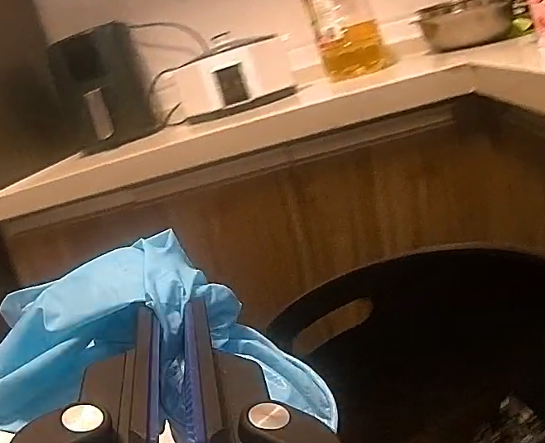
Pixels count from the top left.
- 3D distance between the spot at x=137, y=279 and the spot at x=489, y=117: 80.7 cm
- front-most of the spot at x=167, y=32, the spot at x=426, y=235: the spot at x=426, y=235
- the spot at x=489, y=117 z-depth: 80.2 cm
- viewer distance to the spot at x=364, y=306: 40.0 cm
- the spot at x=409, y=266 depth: 38.9 cm
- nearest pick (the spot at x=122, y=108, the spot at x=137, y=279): the spot at x=137, y=279
